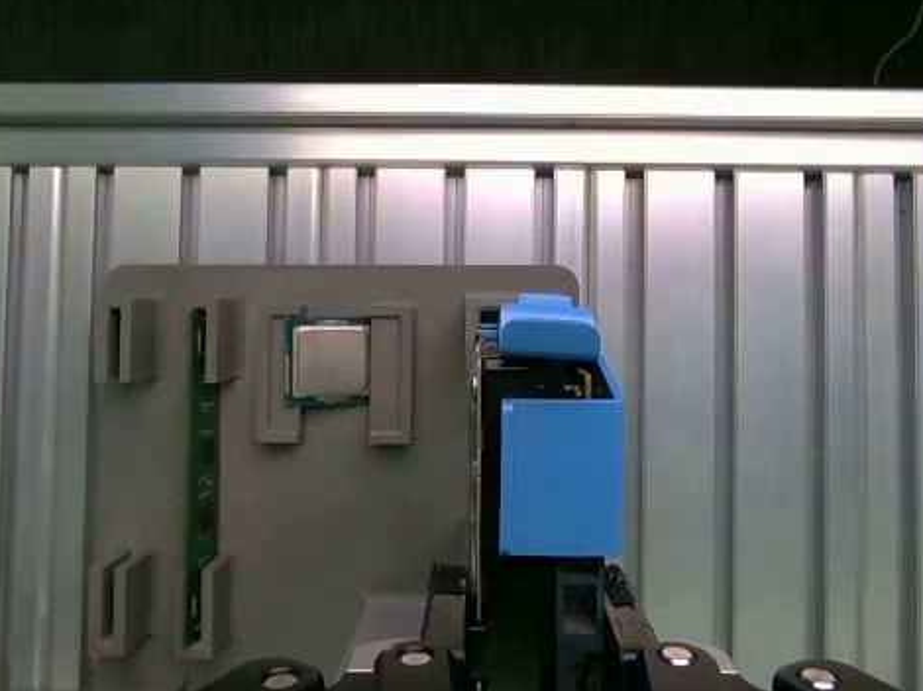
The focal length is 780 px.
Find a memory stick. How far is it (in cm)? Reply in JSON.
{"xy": [203, 476], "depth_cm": 32.2}
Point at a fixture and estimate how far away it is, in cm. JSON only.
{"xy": [307, 572], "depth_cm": 33.0}
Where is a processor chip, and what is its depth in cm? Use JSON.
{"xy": [328, 364], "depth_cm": 32.4}
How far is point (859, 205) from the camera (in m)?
0.34
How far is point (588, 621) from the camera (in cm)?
12.8
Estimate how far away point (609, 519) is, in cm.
12.7
